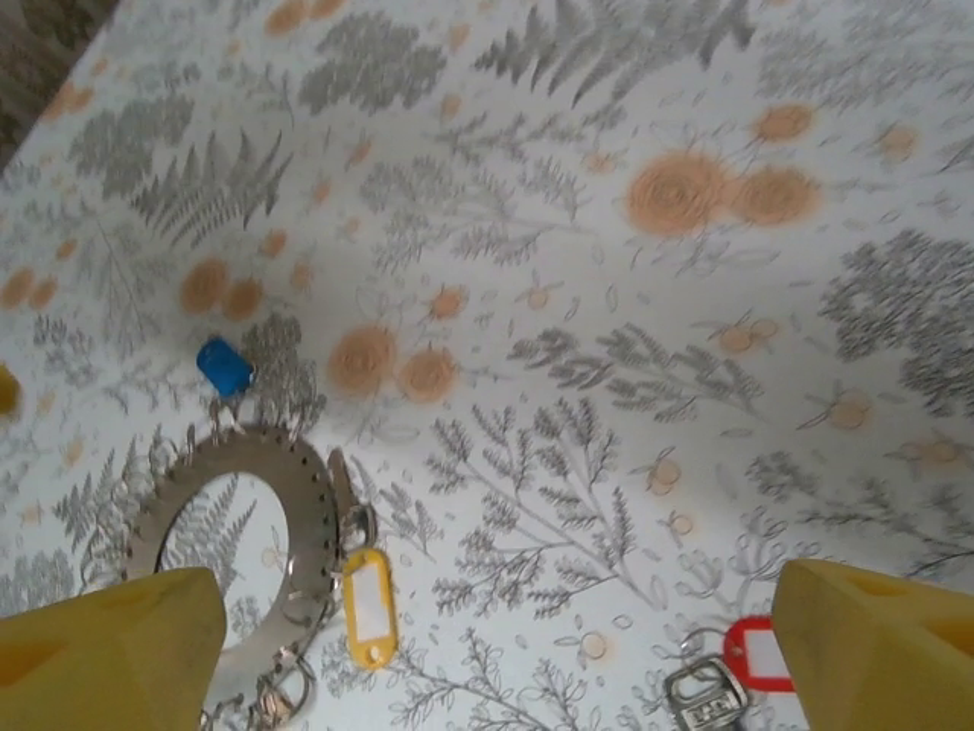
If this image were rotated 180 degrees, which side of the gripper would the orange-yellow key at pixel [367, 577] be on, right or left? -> right
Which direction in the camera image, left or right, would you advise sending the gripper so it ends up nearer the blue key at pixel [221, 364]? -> left
